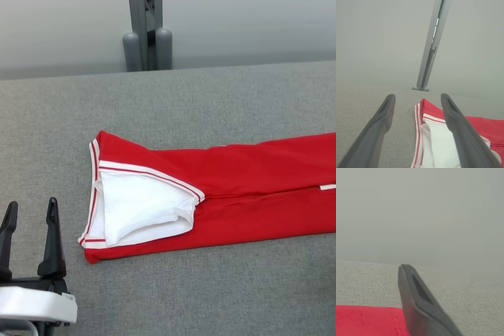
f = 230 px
Operator: Straight-line distance, the spot at (500, 319) to the spot at (480, 305)? I need it in millimeters. Return JSON.
Robot: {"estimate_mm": 31}
Operator: Compared with the garment at (339, 328), is the spot at (414, 319) closer to the camera? Return JSON.
Robot: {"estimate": true}
Operator: Camera-wise, the spot at (480, 305) or the spot at (437, 229), which is closer? Return JSON.
Robot: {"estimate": "spot at (480, 305)"}
Operator: Estimate how far the garment at (339, 328) lies from the spot at (414, 319) in the physical scene. I need it in millimeters. Return JSON.
Robot: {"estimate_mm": 184}
